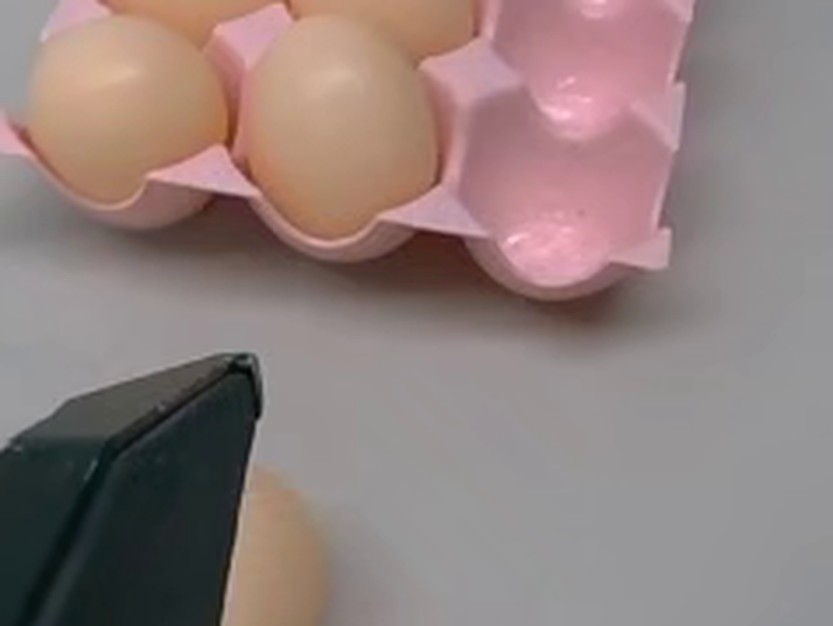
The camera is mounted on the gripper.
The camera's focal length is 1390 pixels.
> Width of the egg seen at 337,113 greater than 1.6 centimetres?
Yes.
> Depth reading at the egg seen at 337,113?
26.0 centimetres.
